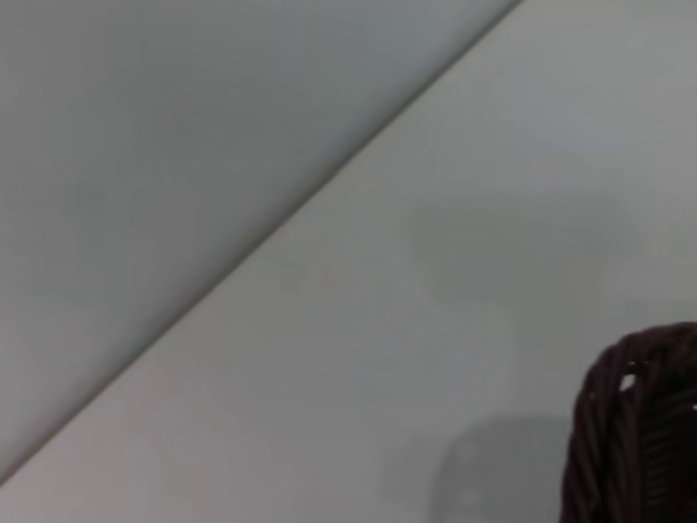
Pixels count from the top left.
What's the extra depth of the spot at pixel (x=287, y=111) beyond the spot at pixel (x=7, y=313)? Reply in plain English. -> Something like 7.7 cm.
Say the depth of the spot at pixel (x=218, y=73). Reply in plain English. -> Roughly 33.1 cm.
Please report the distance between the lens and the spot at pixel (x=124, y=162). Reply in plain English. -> Maybe 31.5 cm.
